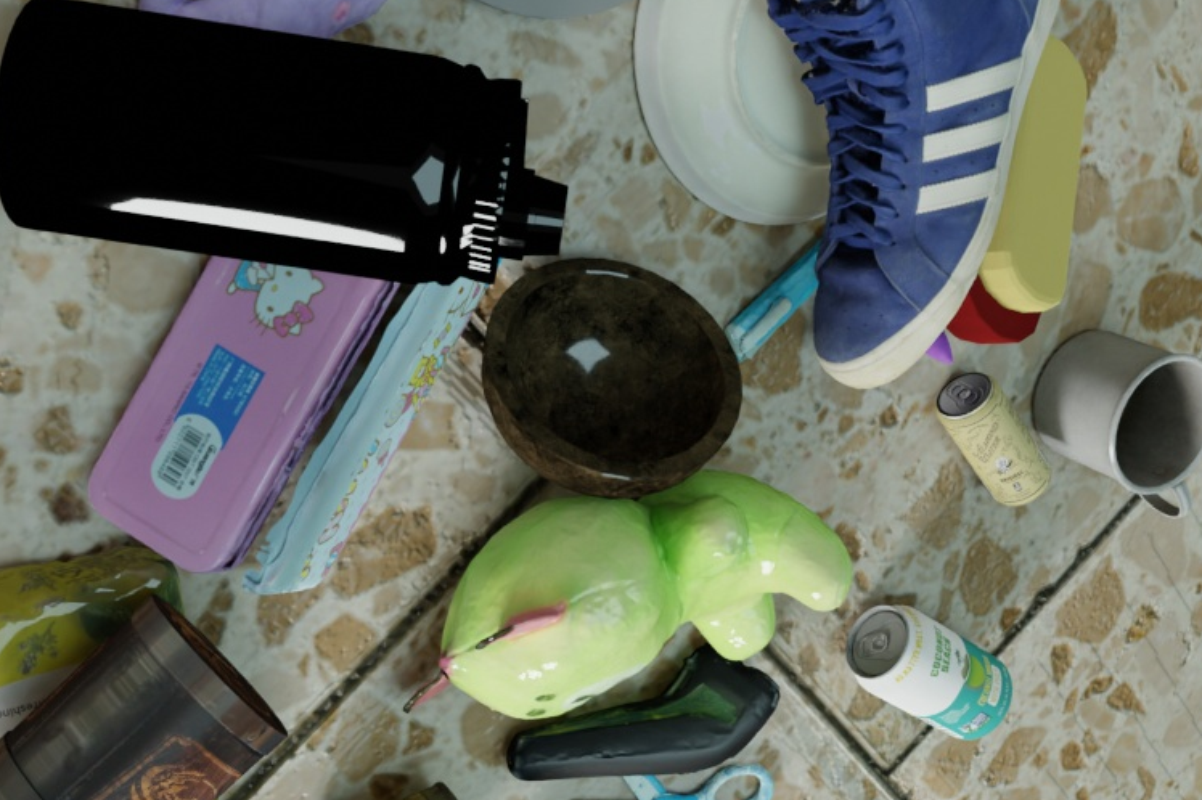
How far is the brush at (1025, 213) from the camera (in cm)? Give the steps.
Edge pixels: (1070, 49), (970, 343)
Actual span across the view ≈ 15.8 cm
Span in the image = √((1070 − 970)² + (343 − 49)²) = 311 px
Focal length ≈ 1470 px
Depth = focal length × actual span ÷ span in the image = 1470 × 15.8 ÷ 311 = 74.7 cm
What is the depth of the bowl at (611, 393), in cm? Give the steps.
Edge pixels: (481, 378), (742, 378)
Actual span across the view ≈ 12.1 cm
Span in the image = 742 − 481 = 261 px
Depth = focal length × actual span ÷ span in the image = 1470 × 12.1 ÷ 261 = 68.1 cm
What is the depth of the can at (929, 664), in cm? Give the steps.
Edge pixels: (852, 626), (1004, 717)
Actual span across the view ≈ 10.4 cm
Span in the image = √((1004 − 852)² + (717 − 626)²) = 177 px
Depth = focal length × actual span ÷ span in the image = 1470 × 10.4 ÷ 177 = 86.4 cm
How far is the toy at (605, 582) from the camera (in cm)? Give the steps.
Edge pixels: (409, 700), (853, 567)
Actual span across the view ≈ 22.5 cm
Span in the image = √((853 − 409)² + (700 − 567)²) = 463 px
Depth = focal length × actual span ÷ span in the image = 1470 × 22.5 ÷ 463 = 71.4 cm
